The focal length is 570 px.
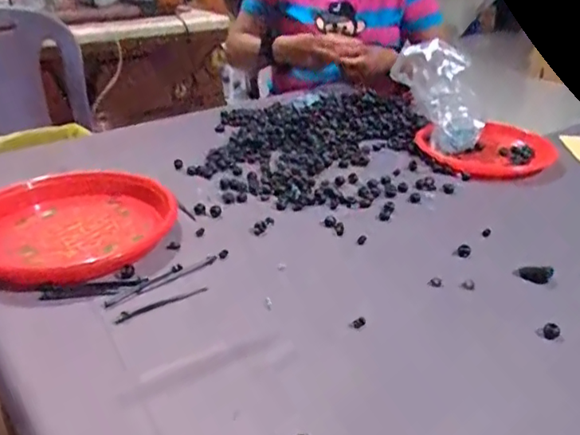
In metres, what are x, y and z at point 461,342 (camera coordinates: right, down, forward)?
(0.189, 0.138, 0.630)

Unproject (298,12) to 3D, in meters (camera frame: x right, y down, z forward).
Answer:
(0.022, -0.539, 1.500)

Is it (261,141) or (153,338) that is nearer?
(153,338)

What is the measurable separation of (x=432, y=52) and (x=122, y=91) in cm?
195.7

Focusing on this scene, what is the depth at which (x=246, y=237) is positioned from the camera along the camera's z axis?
0.728 m

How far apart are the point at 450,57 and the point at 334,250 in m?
0.532

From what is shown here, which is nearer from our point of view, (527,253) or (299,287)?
(299,287)

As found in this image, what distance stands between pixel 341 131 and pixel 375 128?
6.6 centimetres

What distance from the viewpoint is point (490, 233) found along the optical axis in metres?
0.745

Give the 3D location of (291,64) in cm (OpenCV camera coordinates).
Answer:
(0.3, -37.6, 140.8)

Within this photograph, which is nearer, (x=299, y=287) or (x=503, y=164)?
(x=299, y=287)

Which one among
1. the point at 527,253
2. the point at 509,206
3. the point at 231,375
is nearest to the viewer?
the point at 231,375

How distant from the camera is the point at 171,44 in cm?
276.5

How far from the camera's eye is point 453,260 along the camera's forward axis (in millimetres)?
689

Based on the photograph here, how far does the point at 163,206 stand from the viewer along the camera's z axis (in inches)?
29.02

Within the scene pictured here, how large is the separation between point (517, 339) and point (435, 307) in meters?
0.102

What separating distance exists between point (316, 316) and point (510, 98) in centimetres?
197.0

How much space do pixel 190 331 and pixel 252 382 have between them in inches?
3.54

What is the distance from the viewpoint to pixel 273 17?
1.536m

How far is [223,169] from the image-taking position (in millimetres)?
954

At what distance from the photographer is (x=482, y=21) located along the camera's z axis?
6.861 feet

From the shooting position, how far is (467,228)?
0.754 m

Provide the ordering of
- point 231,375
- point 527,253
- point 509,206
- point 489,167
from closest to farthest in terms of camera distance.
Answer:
point 231,375
point 527,253
point 509,206
point 489,167
